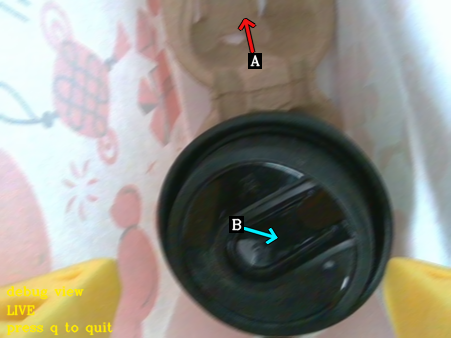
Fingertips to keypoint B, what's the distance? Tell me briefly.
Approximately 2.0 cm.
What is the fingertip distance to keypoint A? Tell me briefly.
My estimate: 16.9 cm.
